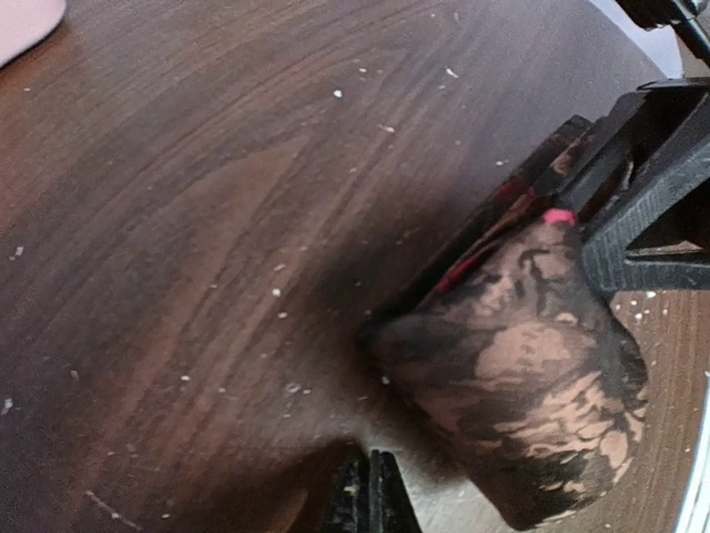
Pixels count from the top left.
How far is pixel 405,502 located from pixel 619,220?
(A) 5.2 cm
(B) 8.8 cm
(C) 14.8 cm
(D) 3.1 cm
(B) 8.8 cm
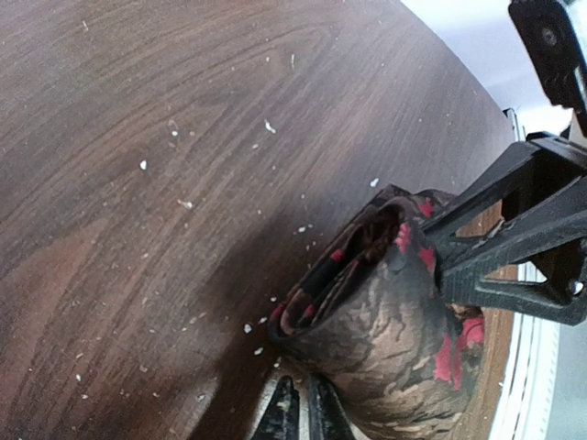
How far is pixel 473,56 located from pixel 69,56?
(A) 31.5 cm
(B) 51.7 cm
(B) 51.7 cm
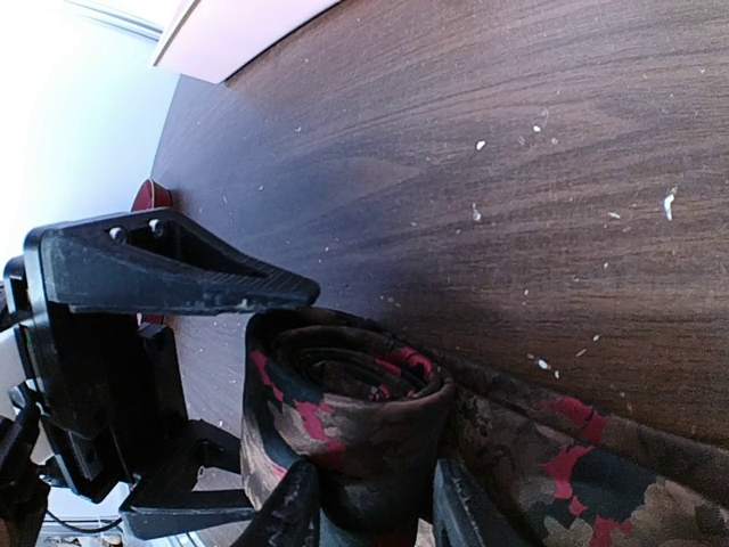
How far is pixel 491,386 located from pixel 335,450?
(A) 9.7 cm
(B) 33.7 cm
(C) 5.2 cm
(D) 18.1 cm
(C) 5.2 cm
